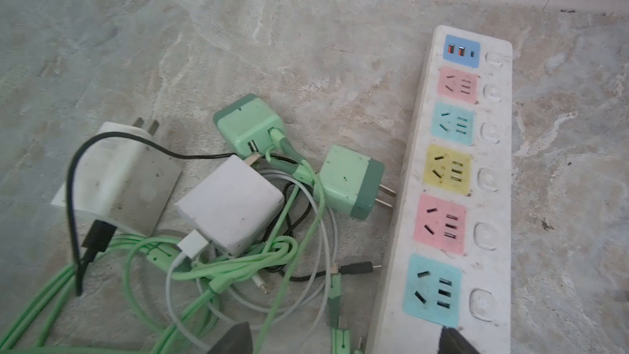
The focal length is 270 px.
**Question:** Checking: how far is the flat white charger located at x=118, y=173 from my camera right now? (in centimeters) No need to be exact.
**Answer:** 16 cm

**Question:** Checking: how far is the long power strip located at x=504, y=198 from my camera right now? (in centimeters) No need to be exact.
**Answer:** 20 cm

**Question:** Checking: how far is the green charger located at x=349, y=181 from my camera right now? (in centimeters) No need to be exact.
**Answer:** 19 cm

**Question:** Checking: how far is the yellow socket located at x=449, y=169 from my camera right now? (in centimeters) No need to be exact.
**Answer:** 20 cm

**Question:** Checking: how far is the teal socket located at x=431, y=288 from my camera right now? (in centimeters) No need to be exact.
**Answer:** 17 cm

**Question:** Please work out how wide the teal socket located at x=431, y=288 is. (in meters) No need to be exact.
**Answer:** 0.03 m

